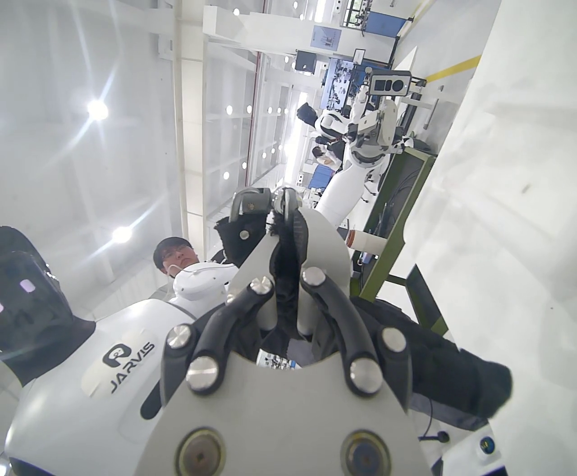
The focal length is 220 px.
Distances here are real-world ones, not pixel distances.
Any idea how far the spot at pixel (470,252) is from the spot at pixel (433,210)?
16.1 centimetres
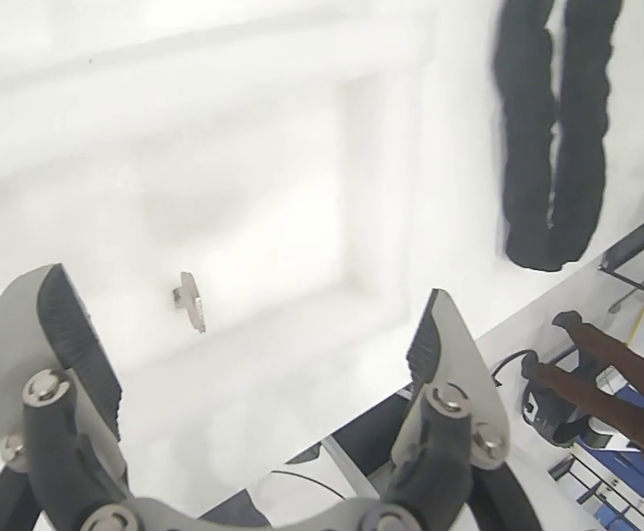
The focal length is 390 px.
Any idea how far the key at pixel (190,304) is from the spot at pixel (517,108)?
24.0 centimetres
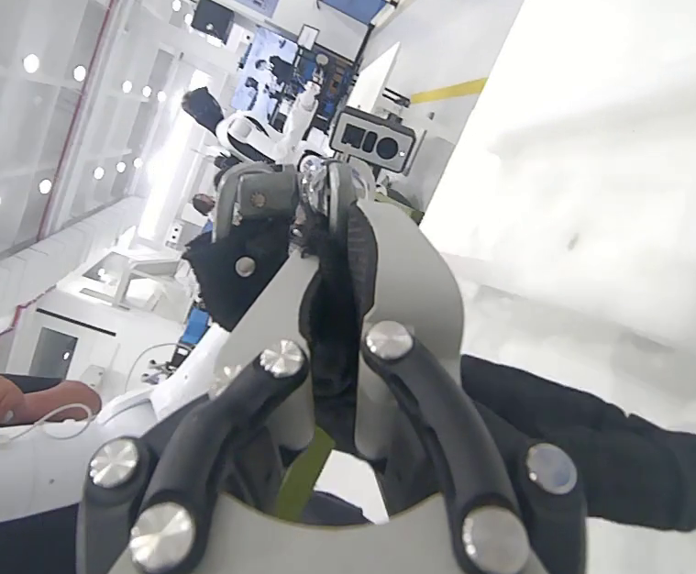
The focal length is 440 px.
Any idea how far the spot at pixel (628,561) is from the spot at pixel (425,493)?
23.1 centimetres
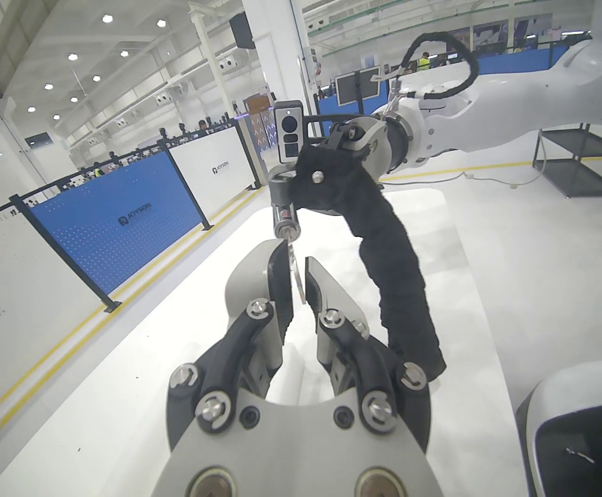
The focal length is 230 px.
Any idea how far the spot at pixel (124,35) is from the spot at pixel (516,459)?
603.3 centimetres
